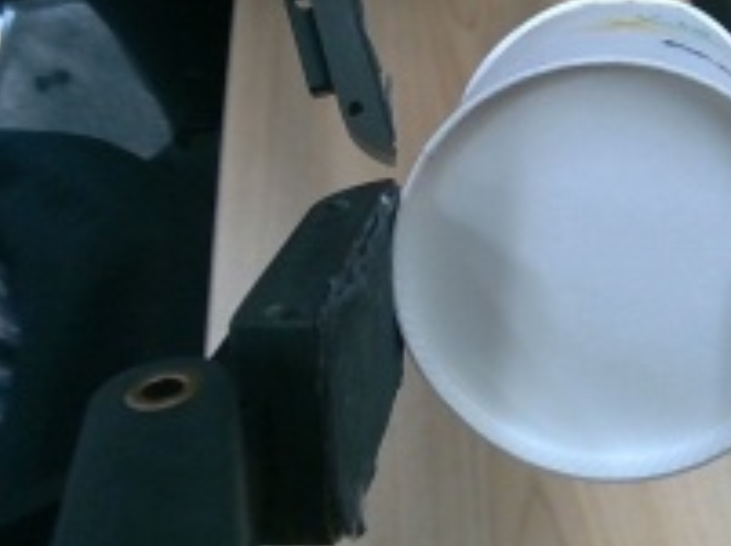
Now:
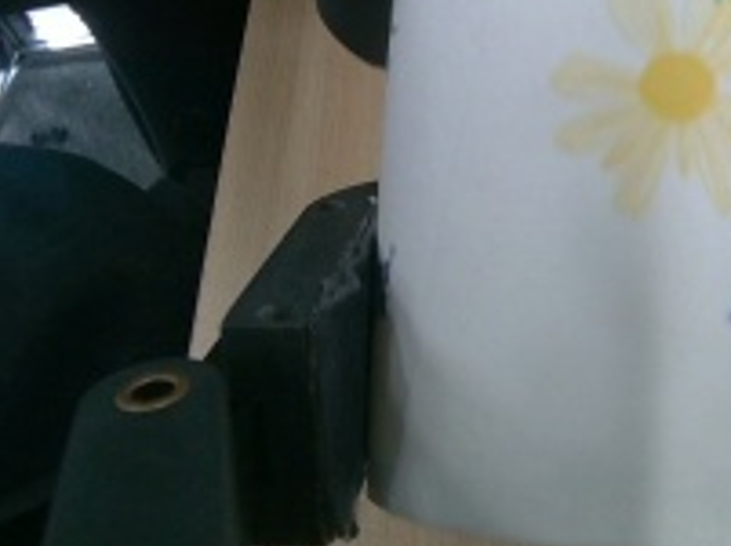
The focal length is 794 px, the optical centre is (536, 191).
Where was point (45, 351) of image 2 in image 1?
[89, 316]
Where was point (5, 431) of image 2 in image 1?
[65, 383]
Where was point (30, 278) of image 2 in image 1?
[69, 254]
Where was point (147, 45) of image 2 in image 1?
[143, 19]
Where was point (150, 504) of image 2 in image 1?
on the gripper
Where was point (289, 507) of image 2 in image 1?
on the gripper
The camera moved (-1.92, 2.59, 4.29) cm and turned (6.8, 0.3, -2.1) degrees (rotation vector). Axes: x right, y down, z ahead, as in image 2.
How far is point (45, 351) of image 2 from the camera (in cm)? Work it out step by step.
Match in image 1: (89, 316)
Lens distortion: small
Without the rotation = (89, 316) rotated by (-6.8, -0.3, 2.1) degrees = (66, 398)
Parallax in y = 398 - 351 = 47 px
Pixels from centre = 398 - 191 = 207 px
Depth = (focal length * move down - pixels from centre * move ahead) / parallax = (794 * 2.59 - 207 * 4.29) / 47 = (2056.46 - 888.03) / 47 = 1168.43 / 47 = 24.9 cm
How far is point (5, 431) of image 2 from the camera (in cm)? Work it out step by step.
Match in image 1: (65, 383)
Lens distortion: small
Without the rotation = (65, 383) rotated by (-6.8, -0.3, 2.1) degrees = (34, 468)
Parallax in y = 468 - 431 = 37 px
Pixels from centre = 468 - 191 = 277 px
Depth = (focal length * move down - pixels from centre * move ahead) / parallax = (794 * 2.59 - 277 * 4.29) / 37 = (2056.46 - 1188.33) / 37 = 868.13 / 37 = 23.5 cm
